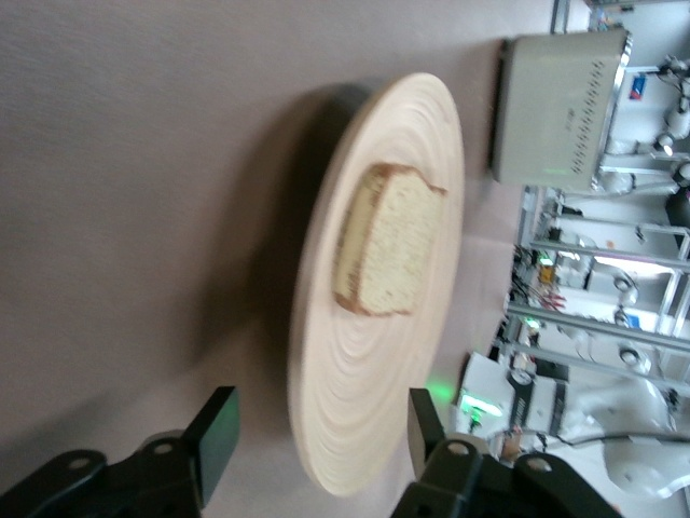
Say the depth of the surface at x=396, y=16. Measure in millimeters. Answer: It's about 318 millimeters away.
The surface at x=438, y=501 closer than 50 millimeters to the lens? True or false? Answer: False
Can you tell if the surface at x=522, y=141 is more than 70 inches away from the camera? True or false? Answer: False
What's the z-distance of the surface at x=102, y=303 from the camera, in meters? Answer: It's about 0.149 meters away.
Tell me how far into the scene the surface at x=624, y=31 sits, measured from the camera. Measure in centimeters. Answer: Estimated at 60.8 centimeters.
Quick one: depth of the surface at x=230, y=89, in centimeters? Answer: I'd say 18.4 centimeters.
